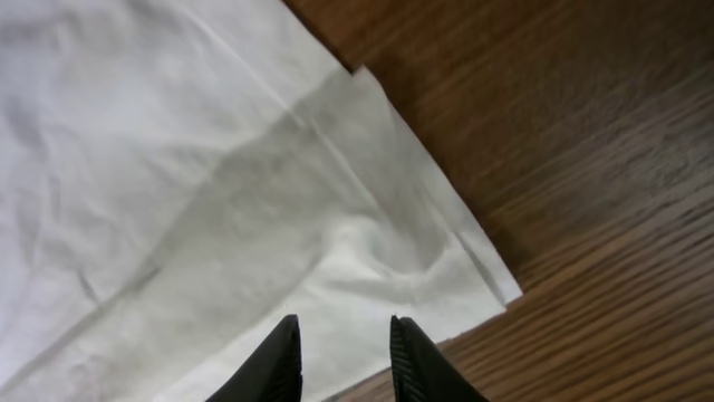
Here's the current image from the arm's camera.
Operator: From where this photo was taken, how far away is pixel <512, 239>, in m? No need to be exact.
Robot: approx. 0.14m
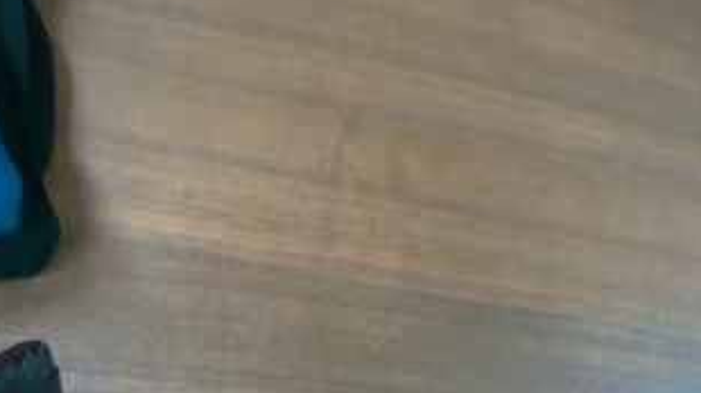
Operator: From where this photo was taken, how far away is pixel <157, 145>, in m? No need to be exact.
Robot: approx. 0.39m
